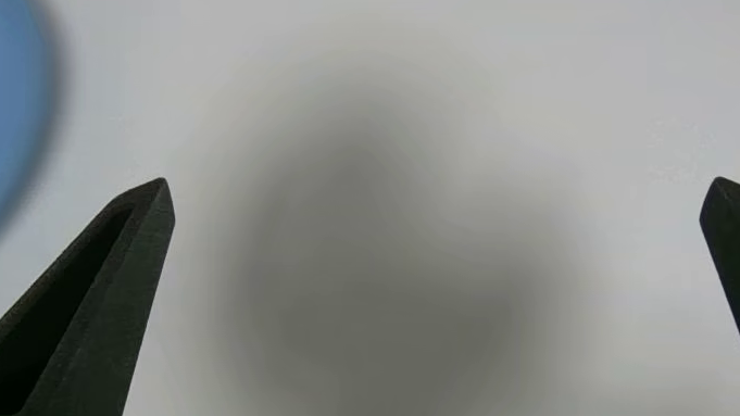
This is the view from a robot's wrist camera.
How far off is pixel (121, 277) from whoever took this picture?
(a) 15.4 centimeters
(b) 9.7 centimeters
b
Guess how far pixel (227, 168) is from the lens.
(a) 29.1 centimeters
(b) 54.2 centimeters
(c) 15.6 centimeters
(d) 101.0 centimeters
a
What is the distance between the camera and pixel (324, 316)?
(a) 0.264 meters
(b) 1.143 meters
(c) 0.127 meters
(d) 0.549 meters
a
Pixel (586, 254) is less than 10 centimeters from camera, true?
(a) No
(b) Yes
a
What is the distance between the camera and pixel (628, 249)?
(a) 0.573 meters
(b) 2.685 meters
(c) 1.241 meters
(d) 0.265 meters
d
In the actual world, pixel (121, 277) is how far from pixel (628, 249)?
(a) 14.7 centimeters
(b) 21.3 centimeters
b
